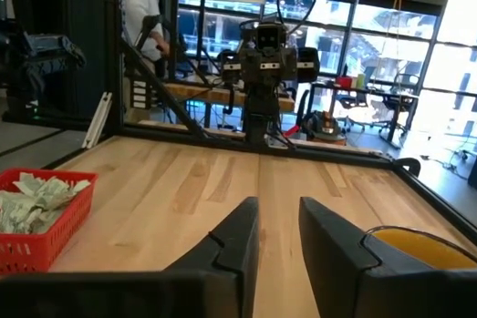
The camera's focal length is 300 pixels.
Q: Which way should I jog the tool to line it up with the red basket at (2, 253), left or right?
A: Left.
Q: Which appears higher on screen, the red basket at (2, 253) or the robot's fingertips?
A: The robot's fingertips.
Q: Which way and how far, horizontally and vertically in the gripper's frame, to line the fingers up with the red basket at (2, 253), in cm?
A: Left 25.1 cm, down 12.2 cm.
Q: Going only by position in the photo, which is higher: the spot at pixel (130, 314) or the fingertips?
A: The fingertips.
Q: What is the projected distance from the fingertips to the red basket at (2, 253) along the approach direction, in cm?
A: 13.4 cm.
